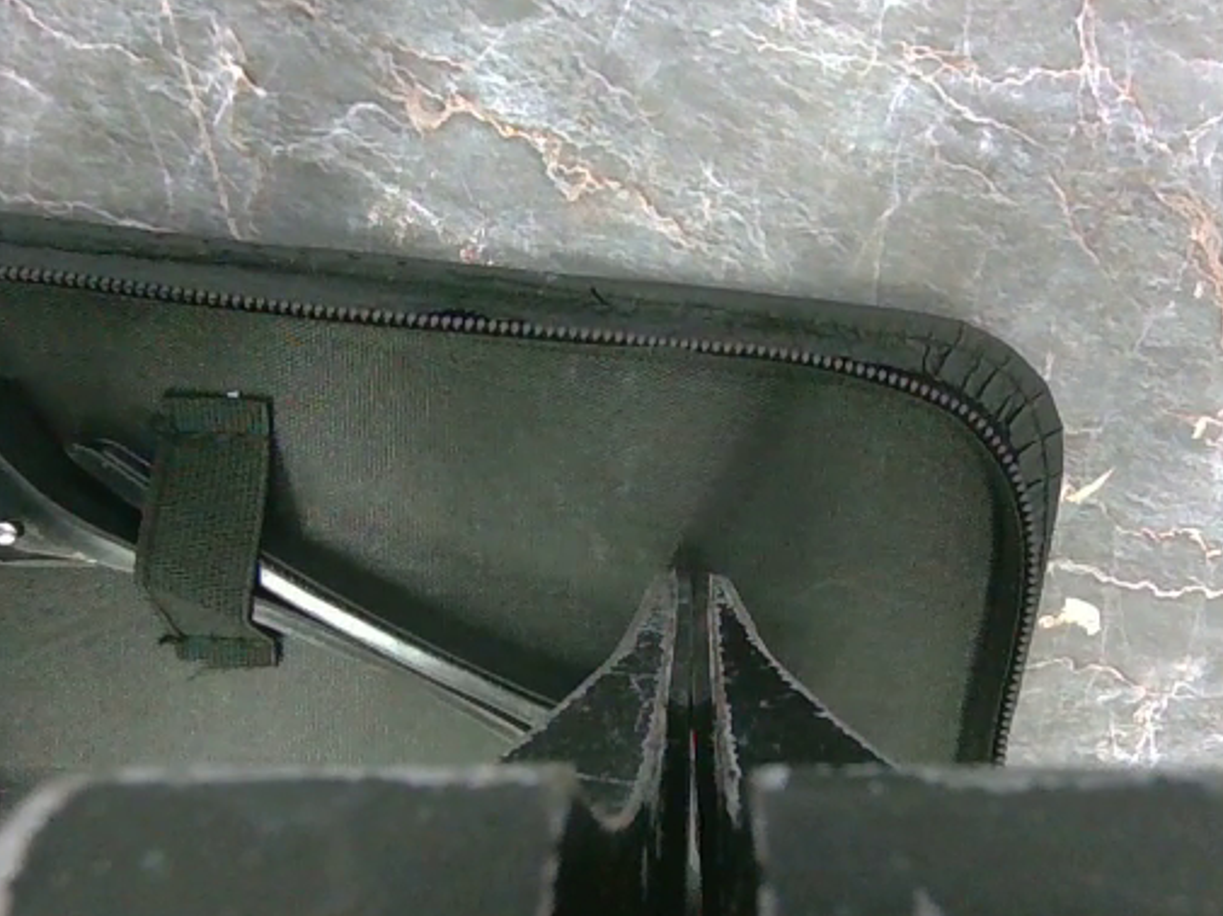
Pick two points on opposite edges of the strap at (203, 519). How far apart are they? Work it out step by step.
True size ≈ 4.3 cm
Opposite edges: (200, 395), (208, 663)
Size in pixels = √((208 - 200)² + (663 - 395)²) = 268 px
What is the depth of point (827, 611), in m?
0.16
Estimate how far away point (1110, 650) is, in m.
0.17
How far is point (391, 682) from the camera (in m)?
0.15
